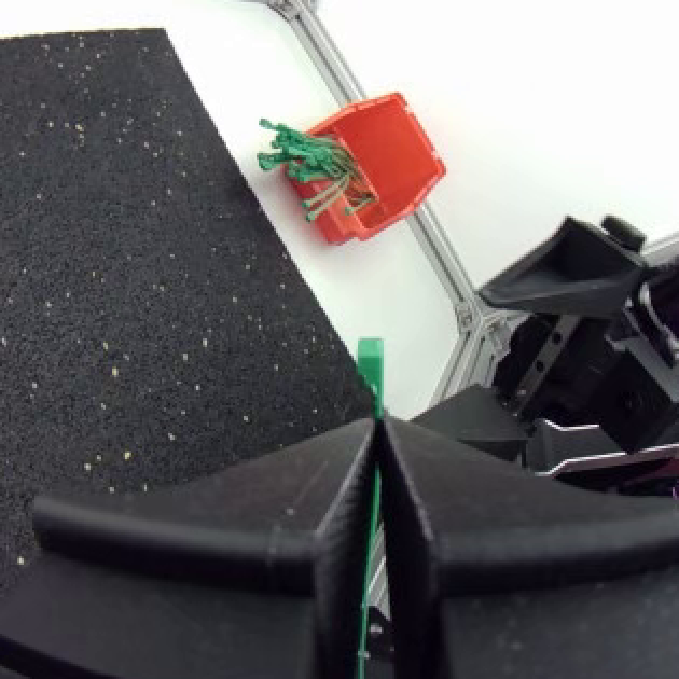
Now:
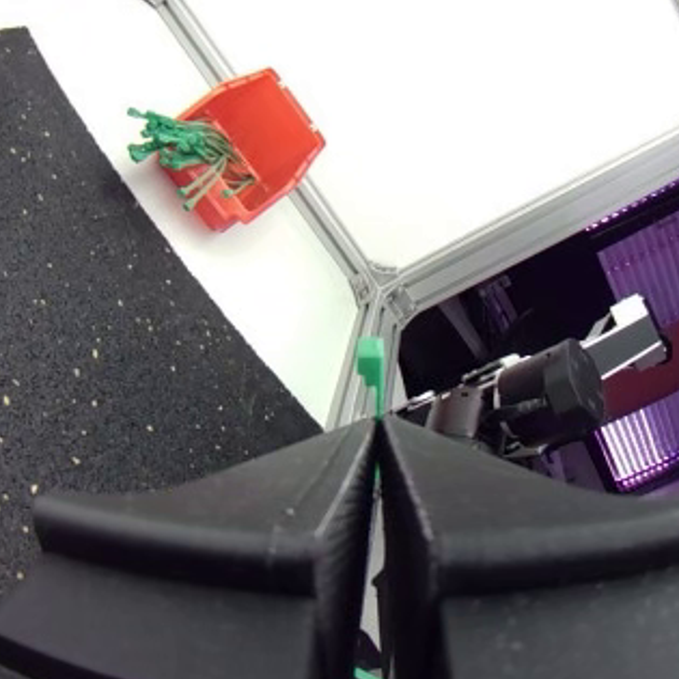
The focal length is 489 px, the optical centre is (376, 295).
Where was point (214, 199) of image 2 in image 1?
[334, 214]
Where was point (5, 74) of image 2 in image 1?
[142, 71]
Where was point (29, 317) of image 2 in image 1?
[147, 300]
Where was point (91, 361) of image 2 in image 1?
[200, 348]
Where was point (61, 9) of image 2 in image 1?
[198, 15]
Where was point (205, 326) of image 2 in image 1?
[312, 332]
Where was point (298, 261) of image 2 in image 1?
[407, 282]
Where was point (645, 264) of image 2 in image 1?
out of view
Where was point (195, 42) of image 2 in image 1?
[326, 59]
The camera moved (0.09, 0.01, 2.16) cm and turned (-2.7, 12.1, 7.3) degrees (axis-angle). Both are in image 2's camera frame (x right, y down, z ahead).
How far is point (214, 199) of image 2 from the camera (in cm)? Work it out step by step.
Match in image 1: (334, 214)
Lens distortion: too large to triangulate
Estimated depth ≈ 49.7 cm
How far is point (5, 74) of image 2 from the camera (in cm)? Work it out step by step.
Match in image 1: (142, 71)
Lens distortion: too large to triangulate
Estimated depth ≈ 32.5 cm
